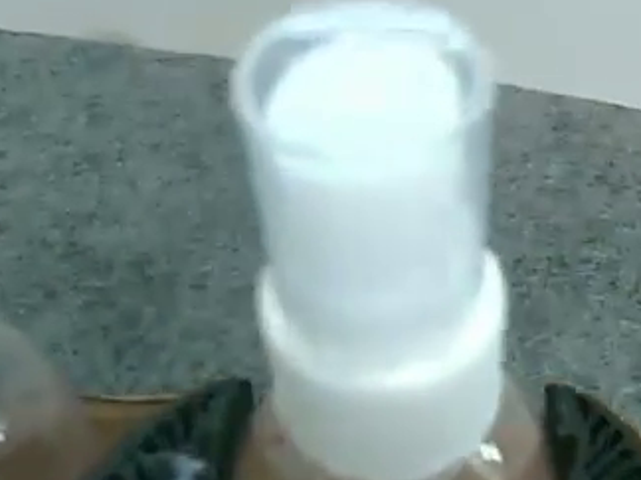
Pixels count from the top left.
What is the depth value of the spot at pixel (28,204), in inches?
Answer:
10.4 in
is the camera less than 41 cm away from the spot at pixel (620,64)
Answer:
Yes
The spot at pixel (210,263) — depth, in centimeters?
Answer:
24.5 cm
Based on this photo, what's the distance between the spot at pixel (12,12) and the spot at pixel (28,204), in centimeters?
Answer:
8.8 cm
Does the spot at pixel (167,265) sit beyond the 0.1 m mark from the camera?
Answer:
Yes
